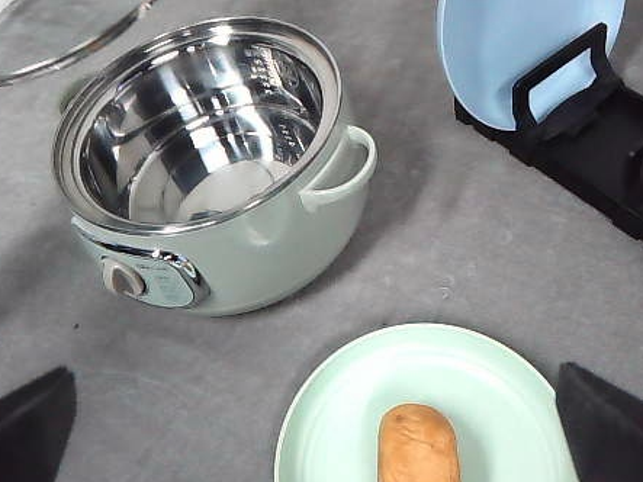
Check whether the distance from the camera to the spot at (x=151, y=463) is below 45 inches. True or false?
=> True.
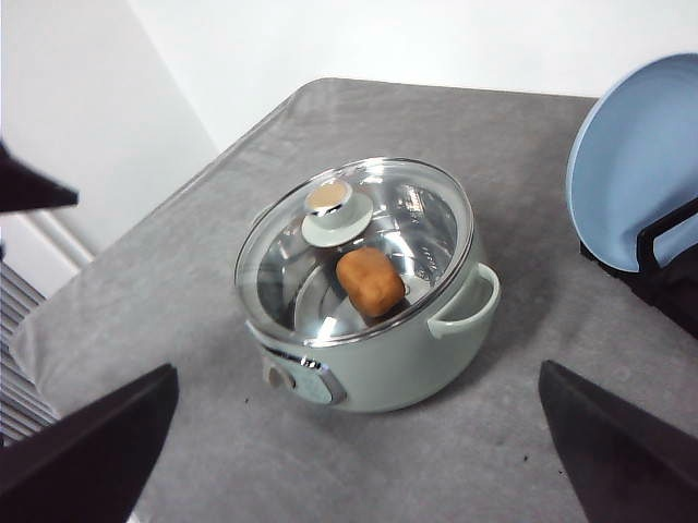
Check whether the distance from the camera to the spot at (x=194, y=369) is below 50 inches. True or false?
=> True.
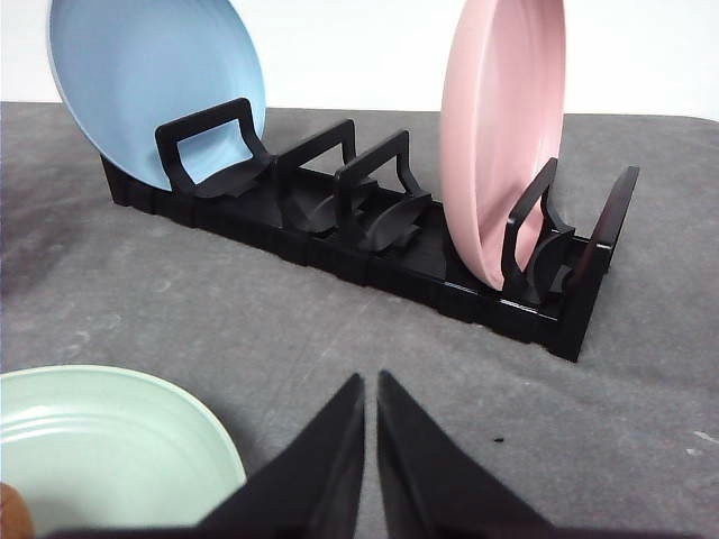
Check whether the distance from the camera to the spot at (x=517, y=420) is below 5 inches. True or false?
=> False.
